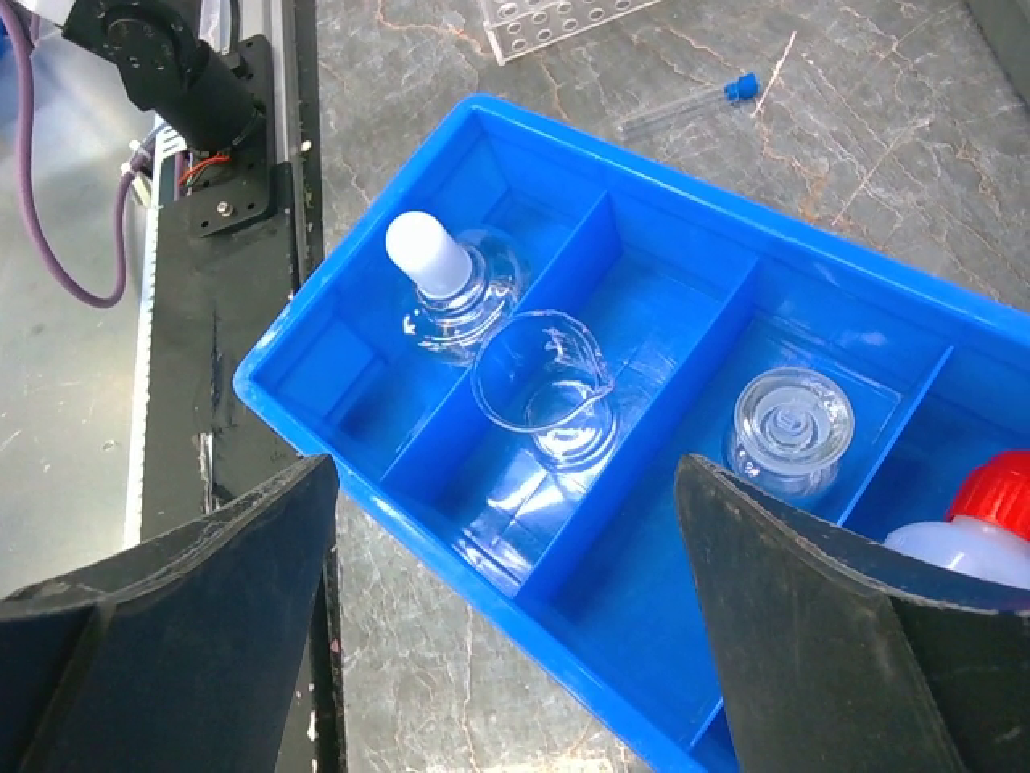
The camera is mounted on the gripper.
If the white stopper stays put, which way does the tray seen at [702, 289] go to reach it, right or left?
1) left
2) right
1
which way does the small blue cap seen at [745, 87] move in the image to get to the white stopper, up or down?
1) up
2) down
2
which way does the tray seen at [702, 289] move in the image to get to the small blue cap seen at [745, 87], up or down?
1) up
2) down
1
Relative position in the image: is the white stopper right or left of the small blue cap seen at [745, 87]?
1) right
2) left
2
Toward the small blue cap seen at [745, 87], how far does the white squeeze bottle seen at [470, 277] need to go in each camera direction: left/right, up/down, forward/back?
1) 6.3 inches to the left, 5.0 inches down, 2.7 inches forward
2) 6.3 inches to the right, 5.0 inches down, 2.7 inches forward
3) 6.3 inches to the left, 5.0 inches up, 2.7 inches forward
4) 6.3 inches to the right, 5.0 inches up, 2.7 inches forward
4
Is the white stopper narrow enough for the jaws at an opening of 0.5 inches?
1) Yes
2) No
2
